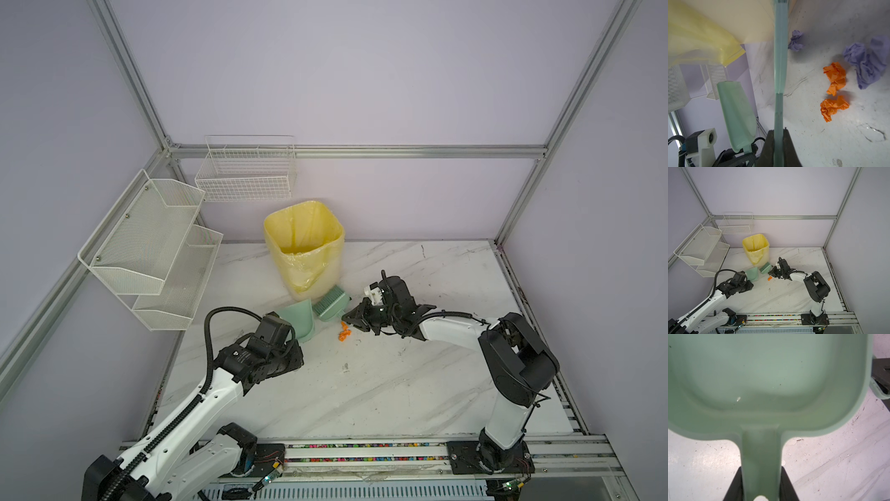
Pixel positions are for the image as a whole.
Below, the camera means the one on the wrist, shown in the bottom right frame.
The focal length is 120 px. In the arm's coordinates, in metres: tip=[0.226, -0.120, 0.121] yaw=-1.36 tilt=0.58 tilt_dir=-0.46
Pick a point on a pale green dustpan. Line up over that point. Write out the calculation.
Pale green dustpan: at (751, 366)
Going straight down, the gripper lands at: (761, 475)
Gap right in the image ≈ -0.005 m
Gap up in the image ≈ 0.080 m
Image right, in the arm's axes = (cos(yaw), sin(yaw)) = (cos(-1.36), sin(-1.36)) = (0.209, -0.978)
Image up, in the arm's axes = (-sin(yaw), cos(yaw)) = (0.978, 0.209)
Move = gap right × image right + gap up × image up = -0.005 × (0.209, -0.978) + 0.080 × (0.978, 0.209) = (0.077, 0.022) m
New position = tip + move = (0.226, -0.120) + (0.077, 0.022) = (0.303, -0.098) m
Length of the move = √(0.077² + 0.022²) = 0.080 m
Lined up before moving (within 0.02 m)? 0.080 ≥ 0.02, so no
